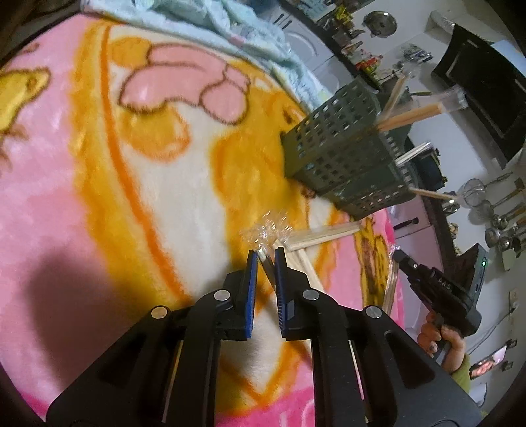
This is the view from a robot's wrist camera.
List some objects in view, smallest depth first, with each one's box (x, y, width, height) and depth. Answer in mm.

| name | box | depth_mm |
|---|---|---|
| wooden chopsticks | [377, 102, 69, 30] | 111 |
| clear plastic wrapper | [241, 211, 51, 43] | 171 |
| green plastic basket | [282, 79, 132, 140] | 181 |
| white cabinet | [396, 226, 47, 114] | 475 |
| white cabinet | [389, 196, 41, 43] | 532 |
| white cabinet | [313, 56, 41, 38] | 1001 |

